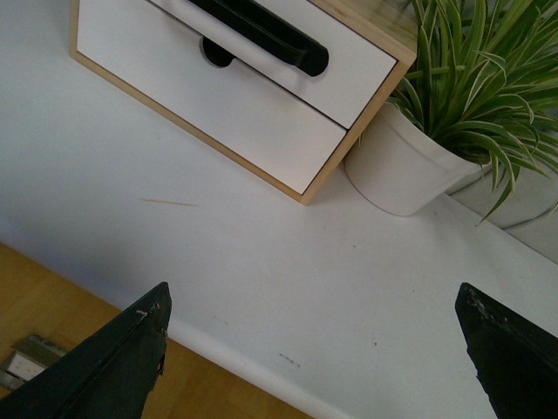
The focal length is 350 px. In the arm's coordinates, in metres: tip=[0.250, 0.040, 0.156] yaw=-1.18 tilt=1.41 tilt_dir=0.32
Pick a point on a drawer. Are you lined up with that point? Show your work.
Drawer: at (344, 73)
Spot straight below the gripper: below the image
Gap right in the image ≈ 0.057 m
Gap up in the image ≈ 0.271 m
Image right, in the arm's axes = (cos(yaw), sin(yaw)) = (cos(-1.18), sin(-1.18)) = (0.381, -0.925)
Image up, in the arm's axes = (-sin(yaw), cos(yaw)) = (0.925, 0.381)
Move = gap right · image right + gap up · image up = 0.057 · (0.381, -0.925) + 0.271 · (0.925, 0.381) = (0.272, 0.051) m
Target = tip + move = (0.250, 0.040) + (0.272, 0.051) = (0.522, 0.091) m
Distance to move = √(0.272² + 0.051²) = 0.277 m
Lined up (within 0.02 m)? 0.277 ≥ 0.02, so no
